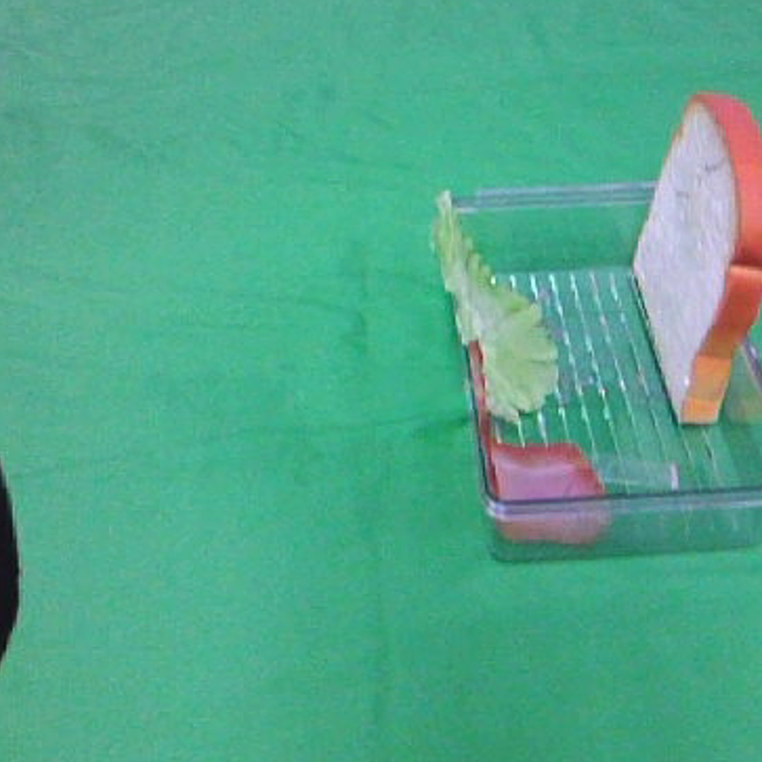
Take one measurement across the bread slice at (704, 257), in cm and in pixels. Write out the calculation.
Physical span ≈ 14.3 cm
Edge pixels: (665, 388), (749, 109)
Span in the image = √((749 - 665)² + (388 - 109)²) = 291 px
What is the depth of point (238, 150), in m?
0.649
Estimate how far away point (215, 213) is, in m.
0.606
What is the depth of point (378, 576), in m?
0.443
